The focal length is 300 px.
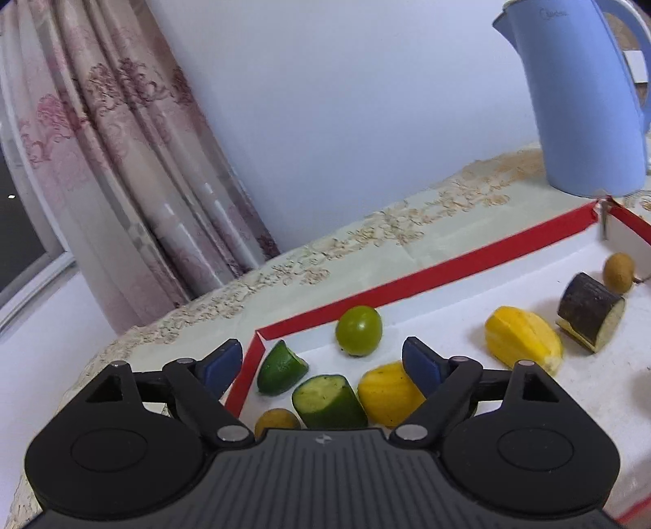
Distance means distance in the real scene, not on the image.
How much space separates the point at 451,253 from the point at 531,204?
4.72 inches

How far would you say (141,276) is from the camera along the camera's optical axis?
0.697 metres

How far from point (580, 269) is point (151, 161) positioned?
91.1cm

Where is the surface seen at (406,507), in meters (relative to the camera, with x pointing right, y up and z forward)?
(0.014, -0.041, 0.039)

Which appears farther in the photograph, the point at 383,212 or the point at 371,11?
the point at 371,11

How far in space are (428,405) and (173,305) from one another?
2.639ft

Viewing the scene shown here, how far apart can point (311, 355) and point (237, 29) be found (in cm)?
112.2

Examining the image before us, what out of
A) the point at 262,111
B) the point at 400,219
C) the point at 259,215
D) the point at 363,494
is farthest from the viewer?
the point at 259,215

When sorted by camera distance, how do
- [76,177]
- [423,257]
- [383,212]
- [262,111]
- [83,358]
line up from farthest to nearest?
[262,111], [83,358], [76,177], [383,212], [423,257]

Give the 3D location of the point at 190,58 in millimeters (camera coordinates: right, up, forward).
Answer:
(-521, 828, 896)

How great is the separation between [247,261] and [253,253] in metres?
0.036

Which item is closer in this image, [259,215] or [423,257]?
[423,257]

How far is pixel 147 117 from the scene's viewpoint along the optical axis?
2.461 ft

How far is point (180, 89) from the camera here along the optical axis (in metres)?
0.923

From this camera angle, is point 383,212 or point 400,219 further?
point 383,212

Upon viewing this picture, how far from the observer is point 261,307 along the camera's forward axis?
1.184 feet

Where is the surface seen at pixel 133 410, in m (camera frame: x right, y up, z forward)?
(-0.048, -0.036, 0.061)

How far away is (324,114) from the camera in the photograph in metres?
0.921

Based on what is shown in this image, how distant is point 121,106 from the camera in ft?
2.043

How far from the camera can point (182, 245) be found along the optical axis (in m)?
0.768

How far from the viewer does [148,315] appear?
69.5 cm

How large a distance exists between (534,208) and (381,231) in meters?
0.197

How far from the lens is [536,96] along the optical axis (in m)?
0.235
